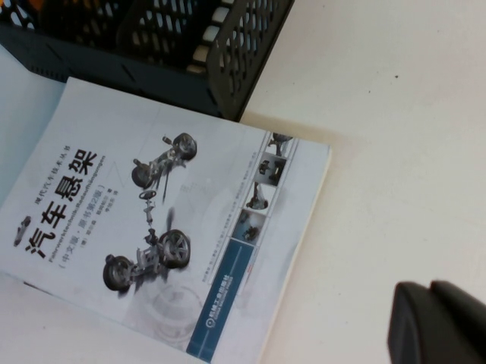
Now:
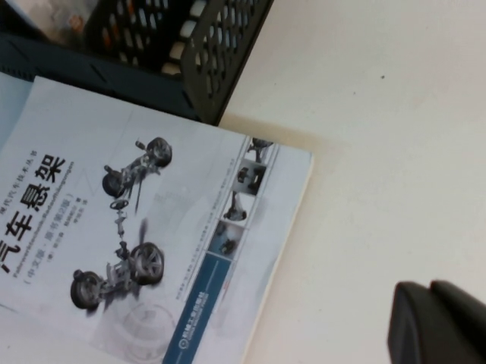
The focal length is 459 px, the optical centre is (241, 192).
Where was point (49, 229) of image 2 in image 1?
[82, 217]
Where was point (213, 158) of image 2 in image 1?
[235, 151]
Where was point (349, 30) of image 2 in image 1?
[363, 33]
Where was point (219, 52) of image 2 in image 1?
[241, 55]
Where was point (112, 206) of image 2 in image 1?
[140, 196]
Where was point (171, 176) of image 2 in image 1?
[196, 168]
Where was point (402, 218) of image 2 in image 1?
[414, 208]
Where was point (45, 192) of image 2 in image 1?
[79, 183]
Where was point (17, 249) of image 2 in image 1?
[52, 236]
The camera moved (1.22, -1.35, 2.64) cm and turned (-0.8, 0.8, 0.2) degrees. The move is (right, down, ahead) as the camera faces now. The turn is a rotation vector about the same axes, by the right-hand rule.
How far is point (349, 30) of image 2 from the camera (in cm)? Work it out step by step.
Match in image 1: (363, 33)
Lens distortion: small
With the camera's turn undone = (363, 33) rotated by (0.8, -0.8, -0.2) degrees = (356, 26)
Parallax in x = 356 - 349 = 7 px, too small to triangulate
Depth by eye ≈ 42.7 cm
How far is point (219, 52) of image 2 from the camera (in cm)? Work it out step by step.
Match in image 1: (241, 55)
Lens distortion: small
With the camera's turn undone = (241, 55) rotated by (0.8, -0.8, -0.2) degrees = (234, 48)
Parallax in x = 234 - 219 = 15 px
Pixels from centre = 234 - 241 = -7 px
Depth = (focal length * move right - pixels from centre * move ahead) / parallax = (459 * 1.22 - (-7) * 2.64) / 15 = (559.98 - (-18.48)) / 15 = 578.46 / 15 = 38.6 cm
